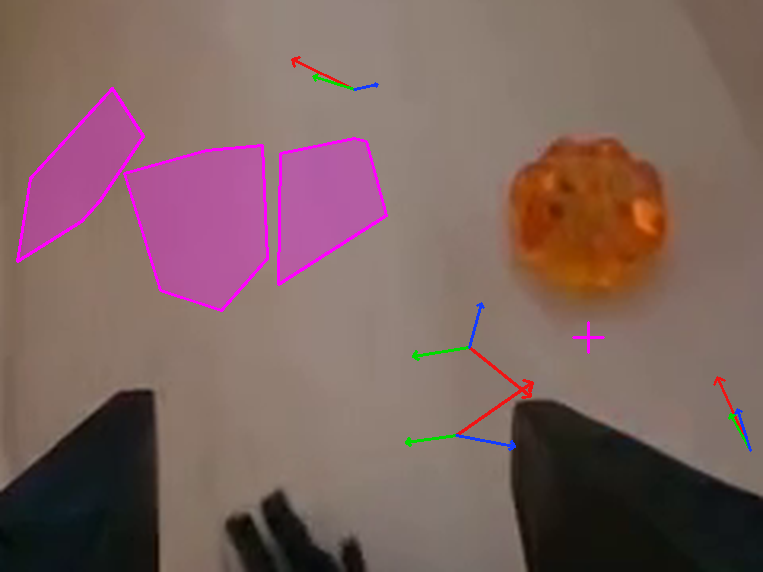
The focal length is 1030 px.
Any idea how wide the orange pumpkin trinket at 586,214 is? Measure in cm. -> 2.4 centimeters.
